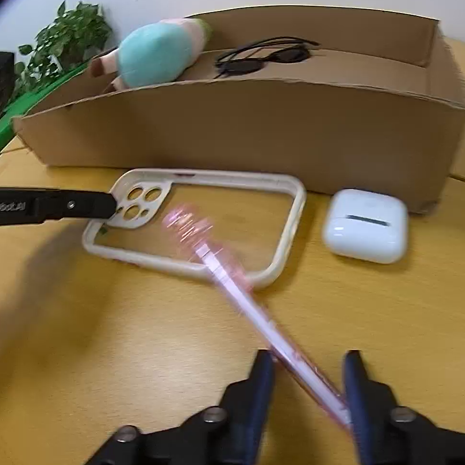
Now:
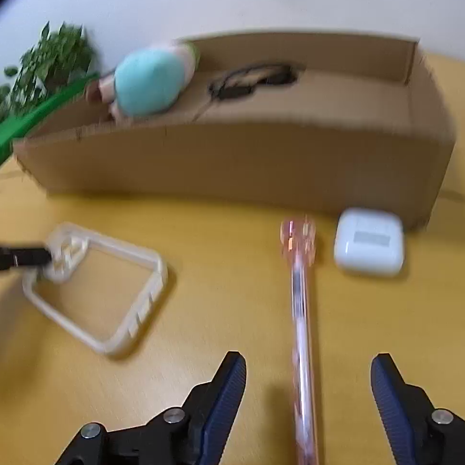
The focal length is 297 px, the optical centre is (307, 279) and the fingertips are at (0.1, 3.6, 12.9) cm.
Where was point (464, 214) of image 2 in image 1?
out of view
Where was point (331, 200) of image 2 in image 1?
[332, 179]
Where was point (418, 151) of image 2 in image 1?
[425, 118]
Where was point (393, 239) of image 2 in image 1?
[394, 224]
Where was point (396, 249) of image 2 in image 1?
[397, 235]
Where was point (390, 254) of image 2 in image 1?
[389, 240]
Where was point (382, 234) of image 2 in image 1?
[382, 218]
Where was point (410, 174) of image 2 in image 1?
[416, 148]
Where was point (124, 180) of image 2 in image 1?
[121, 152]
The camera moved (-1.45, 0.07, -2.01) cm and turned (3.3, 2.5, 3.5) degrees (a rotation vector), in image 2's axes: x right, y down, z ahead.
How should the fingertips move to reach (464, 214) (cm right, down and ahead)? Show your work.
In image 1: out of view, so can't triangulate
Estimated depth ≈ 21.9 cm
Right of the camera ≈ 13.1 cm
Down from the camera ≈ -5.4 cm
Offset = (right, down, depth) - fingertips = (13.1, -5.4, 21.9) - (0.1, 3.6, 12.9) = (13.0, -9.0, 9.0) cm
Is that point where the fingertips would close? no
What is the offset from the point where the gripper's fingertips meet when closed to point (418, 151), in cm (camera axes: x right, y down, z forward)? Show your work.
In image 1: (425, 118)
Lens distortion: too large to triangulate
Estimated depth ≈ 14.3 cm
Right of the camera ≈ 6.0 cm
Down from the camera ≈ -7.0 cm
Offset = (right, down, depth) - fingertips = (6.0, -7.0, 14.3) - (0.1, 3.6, 12.9) = (5.9, -10.6, 1.4) cm
Is that point where the fingertips would close? no
